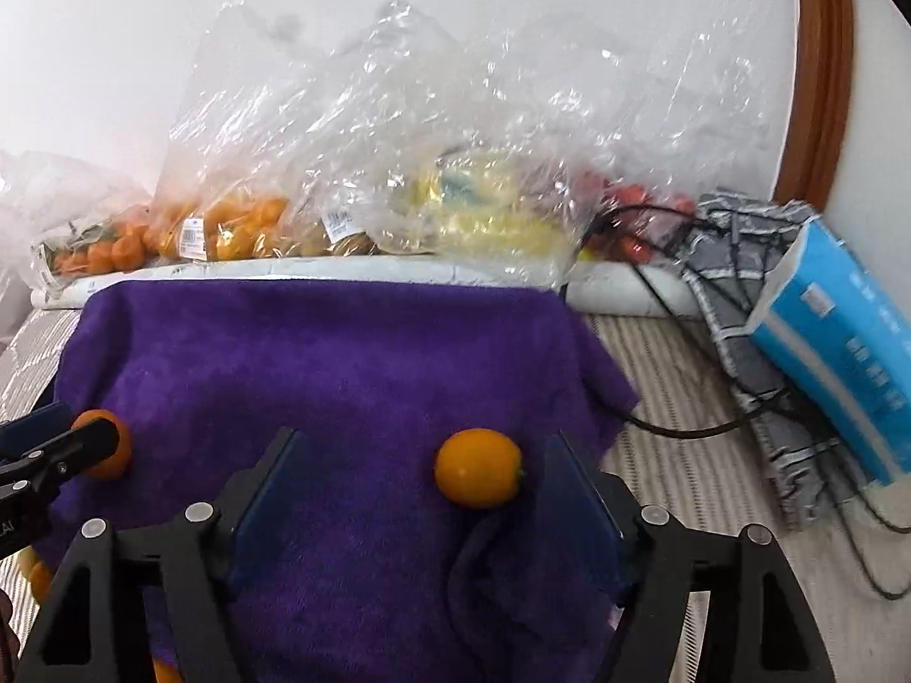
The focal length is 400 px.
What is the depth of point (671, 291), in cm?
21.3
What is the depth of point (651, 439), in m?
0.172
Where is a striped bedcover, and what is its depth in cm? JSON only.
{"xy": [709, 483], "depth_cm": 14.8}
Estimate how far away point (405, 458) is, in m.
0.173
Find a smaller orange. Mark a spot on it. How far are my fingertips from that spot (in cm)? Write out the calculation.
Where the fingertips would meet: pixel (431, 439), depth: about 12.9 cm
Smaller orange: pixel (478, 469), depth: about 14.1 cm
Ahead = object depth - fingertip depth = 14.1 - 12.9 = 1.2 cm
Right of the fingertips: about 1.8 cm
Down from the fingertips: about 1.5 cm
Total distance = sqrt(ahead^2 + right^2 + down^2) = sqrt(1.2^2 + 1.8^2 + 1.5^2) = 2.6 cm
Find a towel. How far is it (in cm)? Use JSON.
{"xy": [400, 607], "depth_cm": 12.4}
